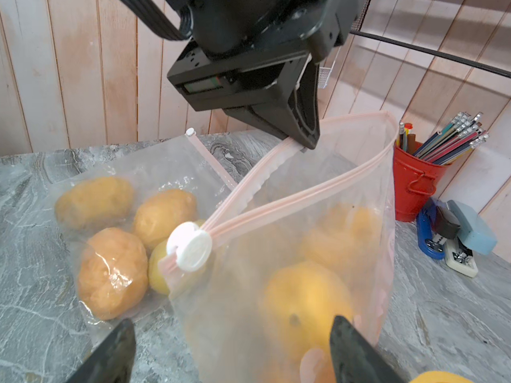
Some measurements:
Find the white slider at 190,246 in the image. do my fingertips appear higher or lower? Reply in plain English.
The fingertips are lower in the image.

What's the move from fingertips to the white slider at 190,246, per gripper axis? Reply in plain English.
About 1.8cm left, 2.1cm up and 1.8cm forward.

